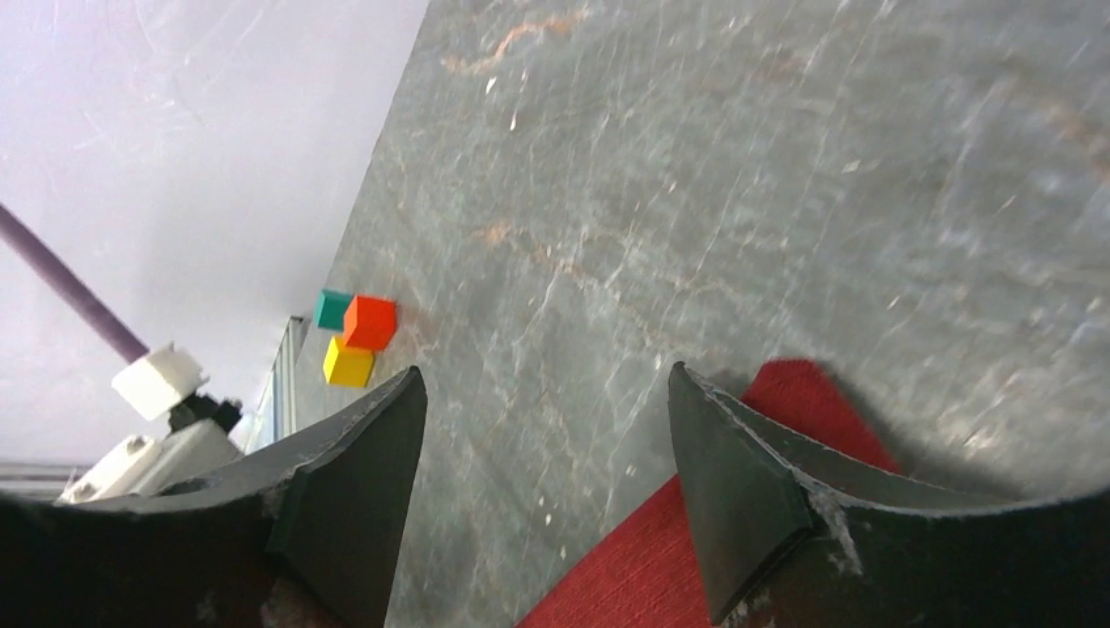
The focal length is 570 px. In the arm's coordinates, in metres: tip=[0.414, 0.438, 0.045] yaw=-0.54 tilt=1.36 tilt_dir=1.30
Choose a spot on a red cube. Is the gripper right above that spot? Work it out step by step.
Red cube: pixel (372, 313)
Spot straight below the gripper: (644, 397)
Error right in the picture ≈ -0.223 m
Error up in the picture ≈ 0.089 m
Picture right, in the arm's axes = (cos(yaw), sin(yaw)) = (cos(-0.54), sin(-0.54)) = (0.858, -0.514)
Picture up, in the arm's axes = (-sin(yaw), cos(yaw)) = (0.514, 0.858)
Move = error right · picture right + error up · picture up = -0.223 · (0.858, -0.514) + 0.089 · (0.514, 0.858) = (-0.146, 0.191) m
New position = tip + move = (0.414, 0.438) + (-0.146, 0.191) = (0.268, 0.629) m
Distance to move = √((-0.146)² + 0.191²) = 0.240 m
Lined up (within 0.02 m)? 0.240 ≥ 0.02, so no
